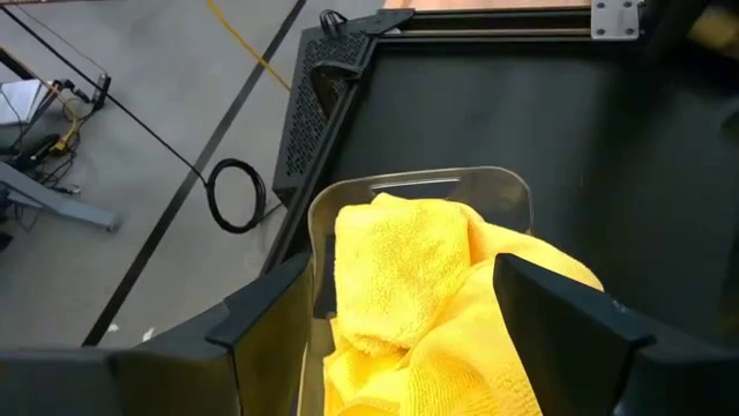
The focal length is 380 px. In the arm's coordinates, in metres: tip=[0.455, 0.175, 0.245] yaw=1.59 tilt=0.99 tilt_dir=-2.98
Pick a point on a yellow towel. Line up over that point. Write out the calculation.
Yellow towel: at (424, 359)
Spot straight below the gripper: (438, 372)
Offset right in the picture ≈ -0.007 m
Offset up in the picture ≈ 0.007 m
Picture right, in the arm's axes = (cos(yaw), sin(yaw)) = (cos(1.59), sin(1.59)) = (-0.019, 1.000)
Picture up, in the arm's axes = (-sin(yaw), cos(yaw)) = (-1.000, -0.019)
Move = offset right × picture right + offset up × picture up = -0.007 × (-0.019, 1.000) + 0.007 × (-1.000, -0.019) = (-0.007, -0.007) m
Target = tip + move = (0.455, 0.175) + (-0.007, -0.007) = (0.448, 0.168) m
Length of the move = √((-0.007)² + (-0.007)²) = 0.010 m
Lined up before the move (within 0.02 m)? 0.010 < 0.02, so yes
